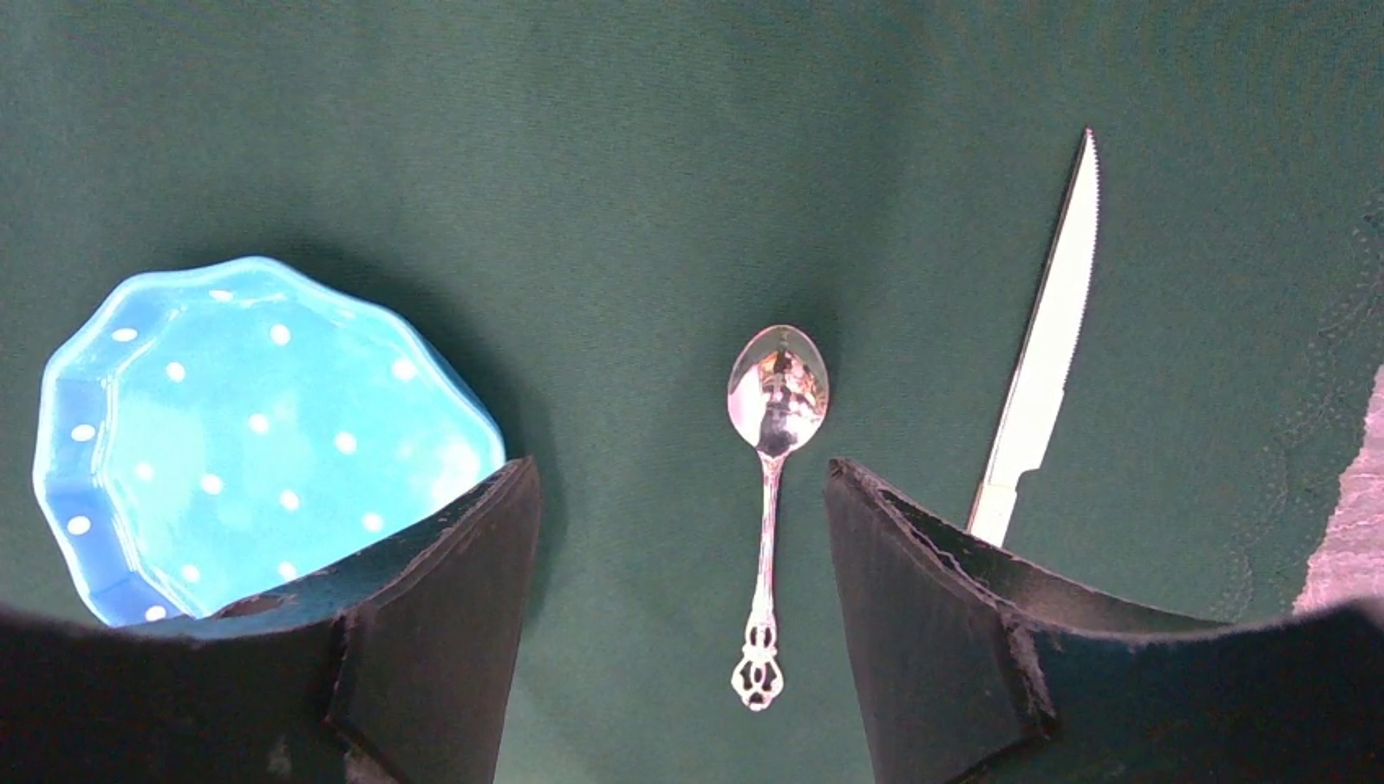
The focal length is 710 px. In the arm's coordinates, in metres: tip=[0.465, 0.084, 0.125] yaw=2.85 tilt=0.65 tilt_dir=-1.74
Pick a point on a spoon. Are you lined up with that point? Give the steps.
Spoon: at (776, 391)
Spot straight below the gripper: (713, 369)
Offset right in the picture ≈ 0.022 m
Offset up in the picture ≈ -0.003 m
Picture right, in the arm's axes = (cos(yaw), sin(yaw)) = (cos(2.85), sin(2.85)) = (-0.958, 0.287)
Picture up, in the arm's axes = (-sin(yaw), cos(yaw)) = (-0.287, -0.958)
Move = offset right × picture right + offset up × picture up = 0.022 × (-0.958, 0.287) + (-0.003) × (-0.287, -0.958) = (-0.020, 0.009) m
New position = tip + move = (0.465, 0.084) + (-0.020, 0.009) = (0.445, 0.093) m
Length of the move = √((-0.020)² + 0.009²) = 0.022 m
Lined up (within 0.02 m)? 0.022 ≥ 0.02, so no
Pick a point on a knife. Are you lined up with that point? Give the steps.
Knife: at (1060, 309)
Spot straight below the gripper: (713, 369)
Offset right in the picture ≈ 0.116 m
Offset up in the picture ≈ 0.023 m
Picture right, in the arm's axes = (cos(yaw), sin(yaw)) = (cos(2.85), sin(2.85)) = (-0.958, 0.287)
Picture up, in the arm's axes = (-sin(yaw), cos(yaw)) = (-0.287, -0.958)
Move = offset right × picture right + offset up × picture up = 0.116 × (-0.958, 0.287) + 0.023 × (-0.287, -0.958) = (-0.118, 0.011) m
New position = tip + move = (0.465, 0.084) + (-0.118, 0.011) = (0.347, 0.095) m
Length of the move = √((-0.118)² + 0.011²) = 0.119 m
Lined up (within 0.02 m)? 0.119 ≥ 0.02, so no
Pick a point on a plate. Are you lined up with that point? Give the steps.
Plate: at (266, 428)
Spot straight below the gripper: (713, 369)
Offset right in the picture ≈ -0.174 m
Offset up in the picture ≈ -0.026 m
Picture right, in the arm's axes = (cos(yaw), sin(yaw)) = (cos(2.85), sin(2.85)) = (-0.958, 0.287)
Picture up, in the arm's axes = (-sin(yaw), cos(yaw)) = (-0.287, -0.958)
Move = offset right × picture right + offset up × picture up = -0.174 × (-0.958, 0.287) + (-0.026) × (-0.287, -0.958) = (0.174, -0.025) m
New position = tip + move = (0.465, 0.084) + (0.174, -0.025) = (0.639, 0.059) m
Length of the move = √(0.174² + (-0.025)²) = 0.176 m
Lined up (within 0.02 m)? 0.176 ≥ 0.02, so no
